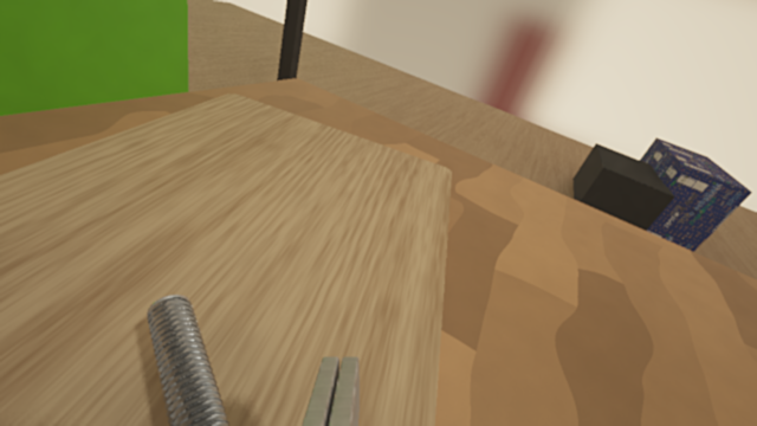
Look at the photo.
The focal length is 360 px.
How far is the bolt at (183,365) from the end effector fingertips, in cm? The Euclidean distance from the gripper fingertips to the bolt at (183,365) is 6.1cm.
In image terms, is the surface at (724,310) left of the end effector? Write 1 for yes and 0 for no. 0
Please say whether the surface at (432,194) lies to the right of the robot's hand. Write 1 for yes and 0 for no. 1
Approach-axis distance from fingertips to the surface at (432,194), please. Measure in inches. In the gripper's forward direction, the gap from the tips to the surface at (432,194) measures 9.6in.
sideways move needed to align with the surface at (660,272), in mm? With respect to the gripper tips, the lateral displacement of the surface at (660,272) is 275mm right.
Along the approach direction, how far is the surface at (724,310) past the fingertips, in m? Ignoring sideways offset, the surface at (724,310) is ahead of the fingertips along the approach axis by 0.210m.
